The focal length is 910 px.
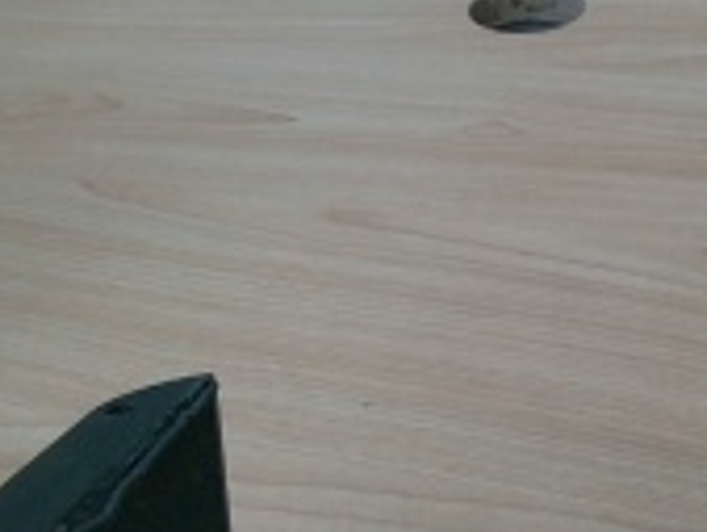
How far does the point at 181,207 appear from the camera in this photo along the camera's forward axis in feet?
1.017

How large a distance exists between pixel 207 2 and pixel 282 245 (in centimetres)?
19.5

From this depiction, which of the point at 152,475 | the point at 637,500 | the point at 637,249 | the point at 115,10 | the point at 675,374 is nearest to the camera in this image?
the point at 152,475

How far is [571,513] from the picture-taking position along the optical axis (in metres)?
0.190

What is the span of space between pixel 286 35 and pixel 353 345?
195 millimetres

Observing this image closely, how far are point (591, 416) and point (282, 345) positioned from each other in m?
0.086

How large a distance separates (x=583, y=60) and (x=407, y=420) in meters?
0.188

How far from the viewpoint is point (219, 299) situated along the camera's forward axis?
0.884 feet

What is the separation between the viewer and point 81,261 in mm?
295

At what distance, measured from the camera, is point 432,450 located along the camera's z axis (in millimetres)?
212

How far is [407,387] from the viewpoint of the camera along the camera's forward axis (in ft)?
0.752

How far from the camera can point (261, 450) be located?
0.727ft

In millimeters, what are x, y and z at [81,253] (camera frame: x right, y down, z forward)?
(-81, -3, 299)

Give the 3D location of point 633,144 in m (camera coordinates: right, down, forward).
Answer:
(0.094, -0.041, 0.298)

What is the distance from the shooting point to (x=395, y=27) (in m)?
0.393

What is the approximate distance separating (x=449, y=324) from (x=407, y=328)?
0.011 metres

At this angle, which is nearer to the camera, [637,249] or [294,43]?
[637,249]

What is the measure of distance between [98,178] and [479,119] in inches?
5.18

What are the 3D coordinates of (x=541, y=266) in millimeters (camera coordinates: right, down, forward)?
(54, 0, 258)

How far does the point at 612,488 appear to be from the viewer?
0.193 metres

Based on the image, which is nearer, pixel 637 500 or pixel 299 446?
pixel 637 500

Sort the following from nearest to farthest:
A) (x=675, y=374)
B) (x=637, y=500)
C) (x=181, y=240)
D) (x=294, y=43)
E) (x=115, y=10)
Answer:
1. (x=637, y=500)
2. (x=675, y=374)
3. (x=181, y=240)
4. (x=294, y=43)
5. (x=115, y=10)

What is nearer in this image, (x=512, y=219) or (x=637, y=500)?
(x=637, y=500)
